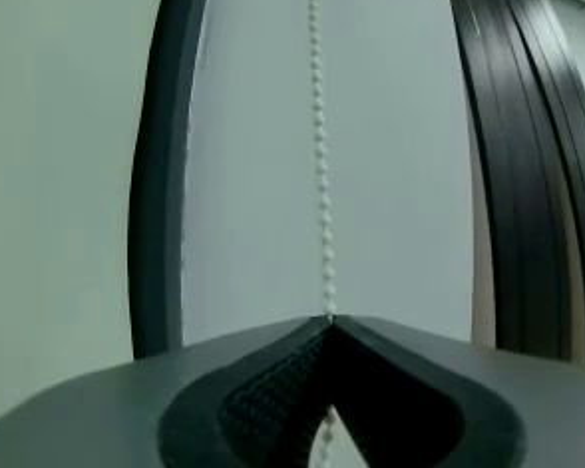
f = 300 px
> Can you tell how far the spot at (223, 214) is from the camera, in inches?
9.0 inches.
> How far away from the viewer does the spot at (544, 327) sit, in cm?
42.8 centimetres.
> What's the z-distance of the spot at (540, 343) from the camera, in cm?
42.9 centimetres.
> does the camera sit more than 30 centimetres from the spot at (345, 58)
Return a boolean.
False
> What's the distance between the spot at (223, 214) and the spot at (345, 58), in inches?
6.5 inches.
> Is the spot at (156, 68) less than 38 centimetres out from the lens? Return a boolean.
True
